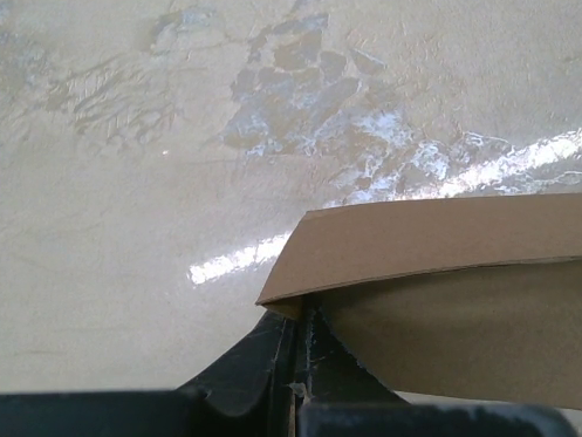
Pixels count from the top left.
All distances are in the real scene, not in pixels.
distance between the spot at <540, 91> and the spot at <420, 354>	15.4 centimeters
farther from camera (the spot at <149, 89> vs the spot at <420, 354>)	The spot at <149, 89>
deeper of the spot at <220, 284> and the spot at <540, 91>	The spot at <220, 284>
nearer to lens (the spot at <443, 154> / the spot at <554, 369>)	The spot at <554, 369>
